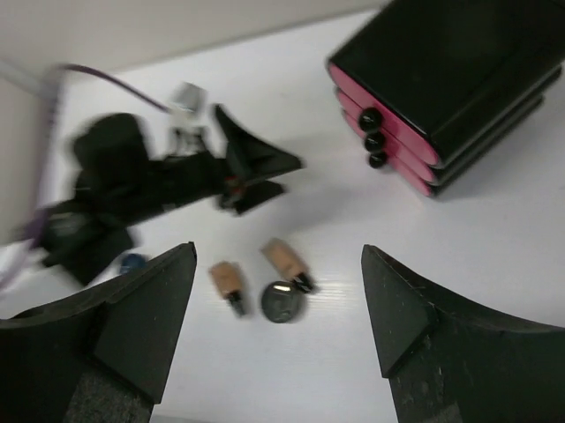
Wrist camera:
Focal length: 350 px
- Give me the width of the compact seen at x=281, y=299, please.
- 0.064 m
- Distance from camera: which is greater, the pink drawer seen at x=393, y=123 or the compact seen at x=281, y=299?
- the compact
